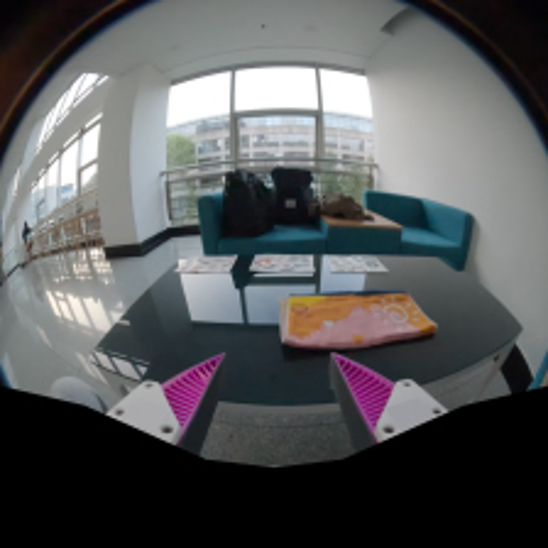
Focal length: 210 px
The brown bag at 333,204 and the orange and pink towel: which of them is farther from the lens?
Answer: the brown bag
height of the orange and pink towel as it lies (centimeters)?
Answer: 1.8cm
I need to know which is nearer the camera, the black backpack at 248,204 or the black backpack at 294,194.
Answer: the black backpack at 248,204
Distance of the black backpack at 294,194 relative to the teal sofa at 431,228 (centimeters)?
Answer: 120.9cm
